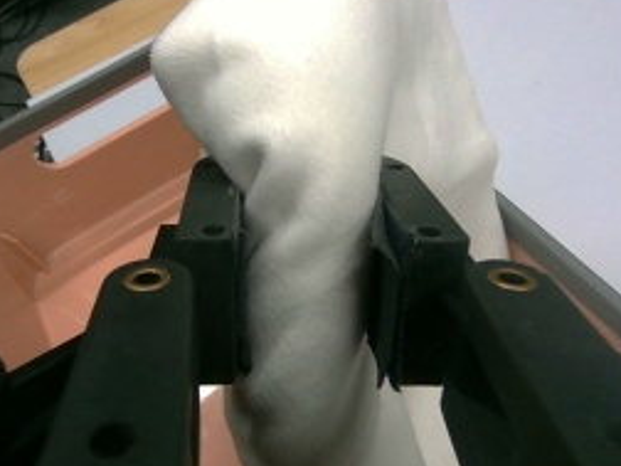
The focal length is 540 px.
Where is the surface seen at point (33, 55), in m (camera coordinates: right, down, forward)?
(-0.246, -0.158, 0.448)

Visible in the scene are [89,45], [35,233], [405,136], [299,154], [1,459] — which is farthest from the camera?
[89,45]

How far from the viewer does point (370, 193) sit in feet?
0.32

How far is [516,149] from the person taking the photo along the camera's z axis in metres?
0.32

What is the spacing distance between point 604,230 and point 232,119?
0.838 feet

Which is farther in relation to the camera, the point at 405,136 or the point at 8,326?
the point at 8,326

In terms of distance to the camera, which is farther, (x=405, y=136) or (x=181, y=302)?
(x=405, y=136)

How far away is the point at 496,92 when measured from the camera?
0.34 metres

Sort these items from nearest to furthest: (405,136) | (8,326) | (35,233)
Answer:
(405,136) → (8,326) → (35,233)

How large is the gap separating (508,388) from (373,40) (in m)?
0.07

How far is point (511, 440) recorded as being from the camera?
0.07 m

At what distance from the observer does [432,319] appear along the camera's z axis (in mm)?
86

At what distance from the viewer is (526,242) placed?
0.623 feet

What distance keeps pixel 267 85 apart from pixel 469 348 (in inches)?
2.07

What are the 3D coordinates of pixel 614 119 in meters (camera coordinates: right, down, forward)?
(0.174, -0.066, 0.322)

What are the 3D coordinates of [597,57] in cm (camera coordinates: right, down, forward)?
(17.9, -11.0, 34.8)

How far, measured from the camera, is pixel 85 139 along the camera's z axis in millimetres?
362

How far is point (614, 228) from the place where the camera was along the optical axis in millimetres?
288

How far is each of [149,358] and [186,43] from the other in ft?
0.19

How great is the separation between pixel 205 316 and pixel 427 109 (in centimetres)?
9.4

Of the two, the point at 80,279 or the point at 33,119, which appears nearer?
the point at 33,119

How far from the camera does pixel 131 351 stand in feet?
0.20

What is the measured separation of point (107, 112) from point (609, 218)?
32.3 centimetres
